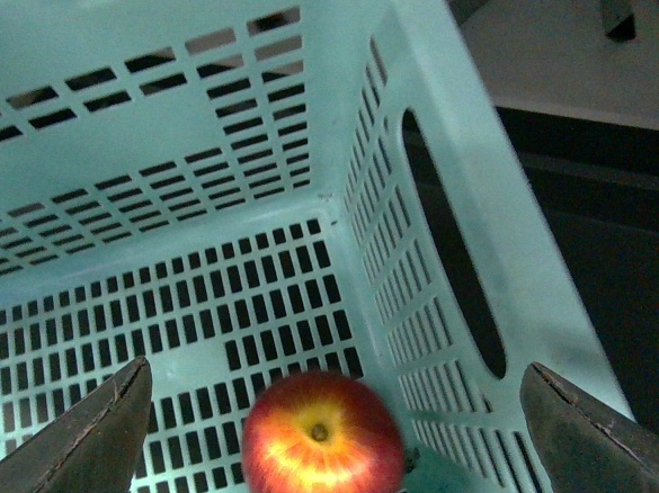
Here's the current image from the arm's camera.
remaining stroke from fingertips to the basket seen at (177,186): 20.1 centimeters
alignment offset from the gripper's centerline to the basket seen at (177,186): 8.6 centimeters to the left and 2.4 centimeters down
